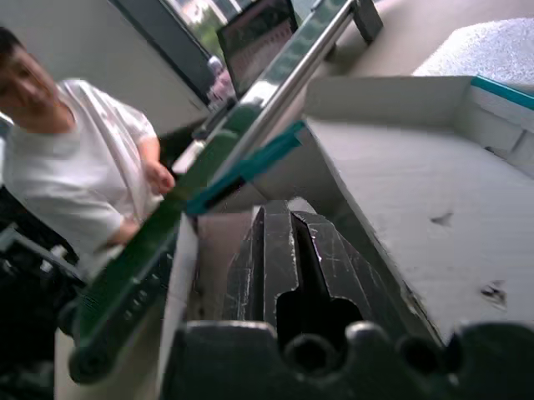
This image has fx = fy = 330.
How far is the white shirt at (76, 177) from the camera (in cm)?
94.7
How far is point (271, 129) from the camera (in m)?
0.402
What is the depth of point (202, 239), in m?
0.236
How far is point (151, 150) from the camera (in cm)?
102.9
